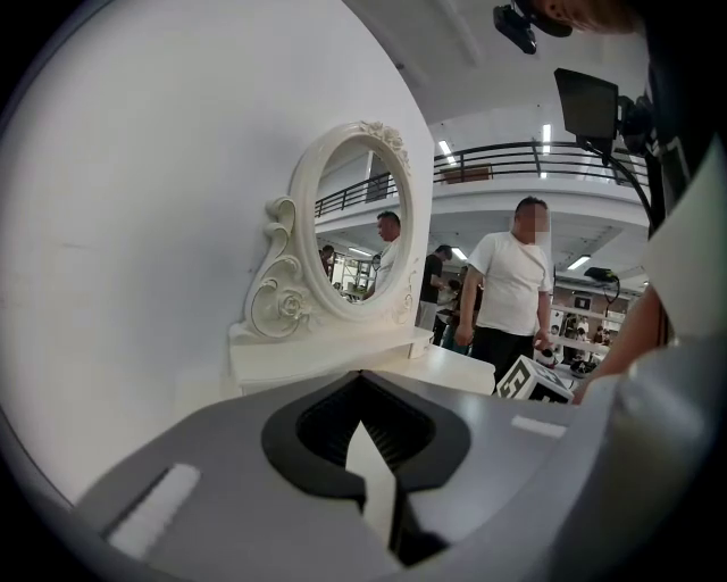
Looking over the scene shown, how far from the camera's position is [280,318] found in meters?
0.360

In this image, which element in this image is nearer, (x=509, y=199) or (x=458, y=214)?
(x=509, y=199)

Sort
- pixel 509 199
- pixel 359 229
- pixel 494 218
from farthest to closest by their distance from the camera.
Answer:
pixel 359 229
pixel 494 218
pixel 509 199

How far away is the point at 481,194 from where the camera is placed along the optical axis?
2056 millimetres

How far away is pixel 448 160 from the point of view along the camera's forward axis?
2604 mm

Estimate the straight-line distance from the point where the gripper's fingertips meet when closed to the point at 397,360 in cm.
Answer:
54.6

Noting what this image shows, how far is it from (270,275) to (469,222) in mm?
3348

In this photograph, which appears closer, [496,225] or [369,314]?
[369,314]

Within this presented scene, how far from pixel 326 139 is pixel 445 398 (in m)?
0.549

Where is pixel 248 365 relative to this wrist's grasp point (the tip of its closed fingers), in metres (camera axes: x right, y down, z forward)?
(-0.206, 0.081, 0.146)

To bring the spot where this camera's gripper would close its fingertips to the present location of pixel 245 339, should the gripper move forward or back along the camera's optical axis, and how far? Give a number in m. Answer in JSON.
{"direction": "forward", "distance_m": 0.203}

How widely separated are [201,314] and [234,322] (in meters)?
0.072

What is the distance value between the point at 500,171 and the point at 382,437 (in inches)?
139.60

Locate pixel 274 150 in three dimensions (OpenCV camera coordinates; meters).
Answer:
(-0.204, -0.326, 0.314)

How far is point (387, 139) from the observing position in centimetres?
49.1

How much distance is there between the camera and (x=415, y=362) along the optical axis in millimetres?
604

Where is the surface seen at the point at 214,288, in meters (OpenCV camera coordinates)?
(-0.299, -0.002, 0.288)

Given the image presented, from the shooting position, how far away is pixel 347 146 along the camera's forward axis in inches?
16.63

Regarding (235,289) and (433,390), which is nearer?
(433,390)

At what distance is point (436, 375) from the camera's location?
514mm

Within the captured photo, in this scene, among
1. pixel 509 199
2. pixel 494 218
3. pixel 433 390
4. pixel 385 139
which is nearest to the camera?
pixel 433 390

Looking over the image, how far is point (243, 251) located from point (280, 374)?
0.259 metres

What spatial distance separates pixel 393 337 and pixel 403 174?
63.4cm

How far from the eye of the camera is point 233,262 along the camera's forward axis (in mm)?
309

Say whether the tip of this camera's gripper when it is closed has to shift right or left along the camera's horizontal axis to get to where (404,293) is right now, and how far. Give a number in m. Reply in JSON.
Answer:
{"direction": "right", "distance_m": 0.180}

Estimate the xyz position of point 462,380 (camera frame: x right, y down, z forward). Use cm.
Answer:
(34.1, 30.6, 48.7)

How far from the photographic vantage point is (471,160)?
2275 mm
